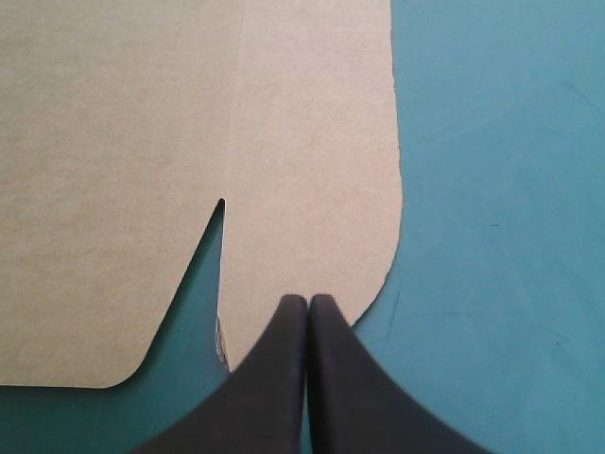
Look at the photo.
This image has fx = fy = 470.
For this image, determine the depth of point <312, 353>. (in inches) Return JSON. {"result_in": 3.7}
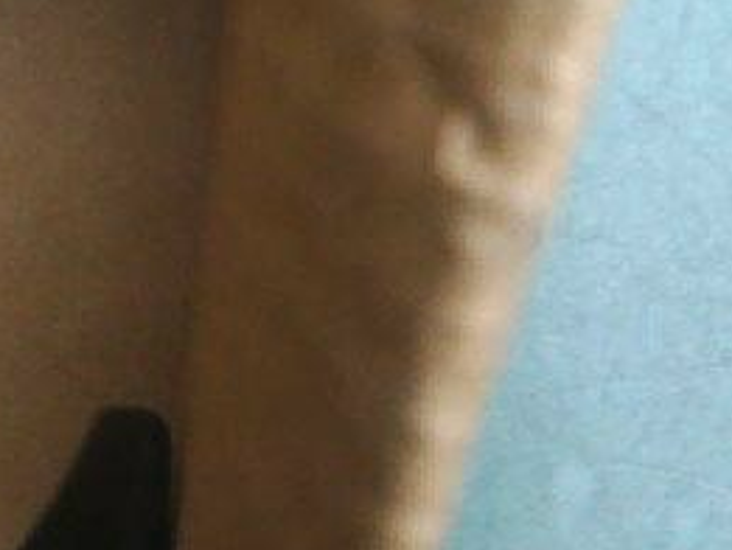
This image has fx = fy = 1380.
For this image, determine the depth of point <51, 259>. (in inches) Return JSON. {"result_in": 6.4}
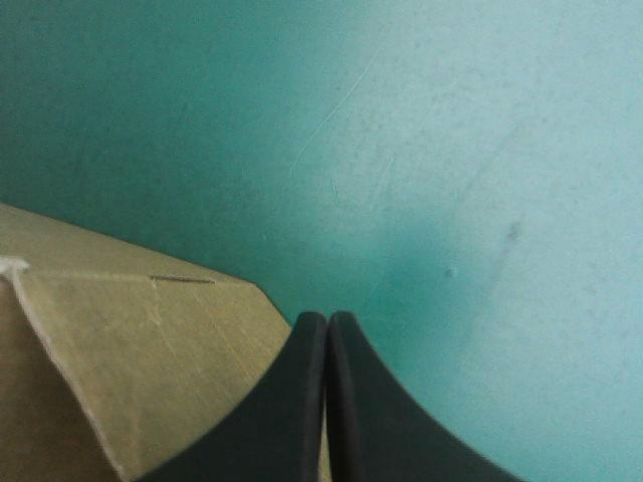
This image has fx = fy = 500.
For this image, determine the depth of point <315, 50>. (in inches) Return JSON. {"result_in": 10.7}
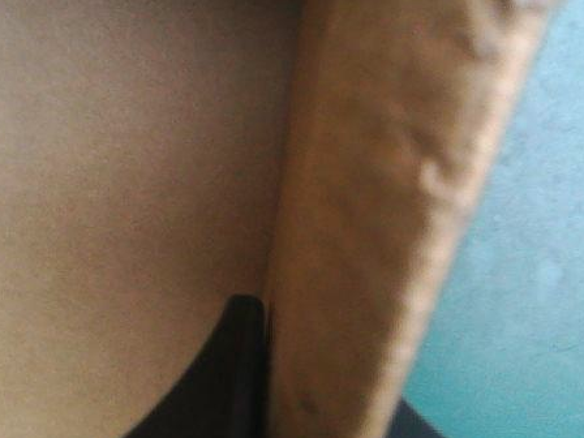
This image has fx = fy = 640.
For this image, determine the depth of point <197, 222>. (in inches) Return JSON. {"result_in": 6.5}
